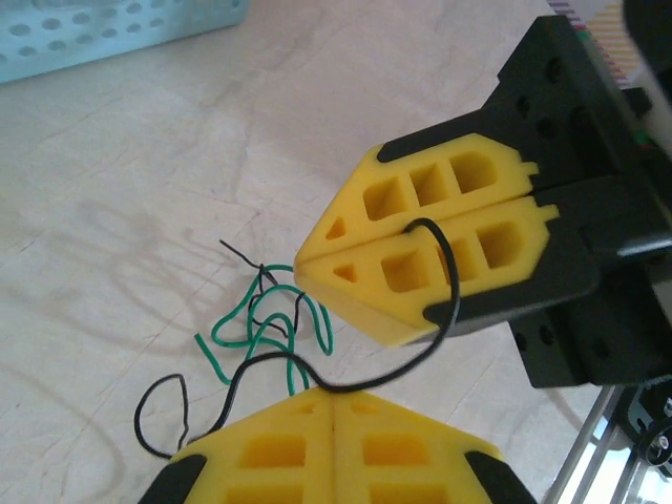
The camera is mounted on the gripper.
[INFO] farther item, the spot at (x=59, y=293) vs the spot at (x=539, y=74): the spot at (x=59, y=293)
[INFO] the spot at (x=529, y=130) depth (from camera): 10.4 centimetres
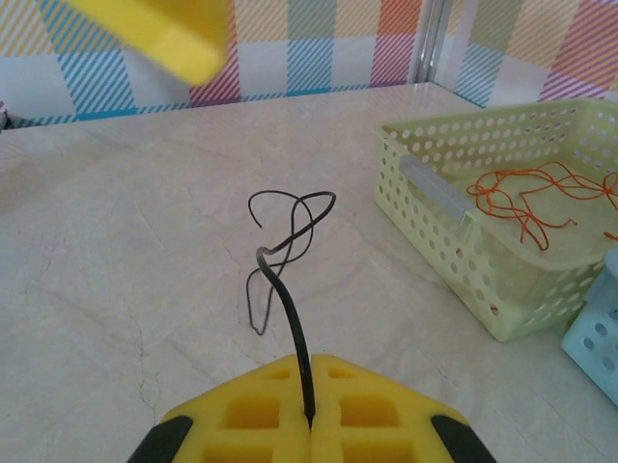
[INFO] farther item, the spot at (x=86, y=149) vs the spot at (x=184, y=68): the spot at (x=86, y=149)
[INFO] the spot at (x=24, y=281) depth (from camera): 29.7 centimetres
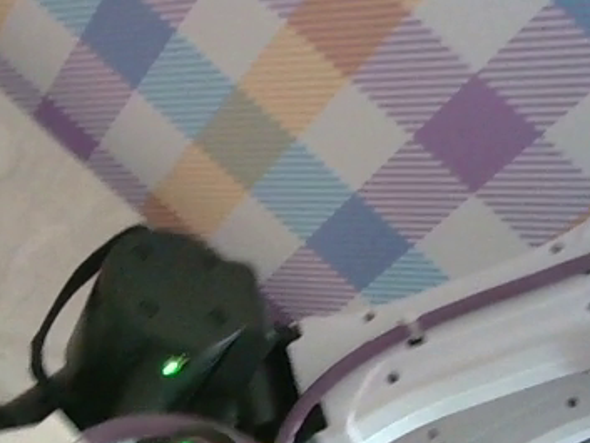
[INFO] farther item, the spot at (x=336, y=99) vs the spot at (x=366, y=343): the spot at (x=336, y=99)
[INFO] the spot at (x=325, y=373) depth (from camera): 30.5 centimetres
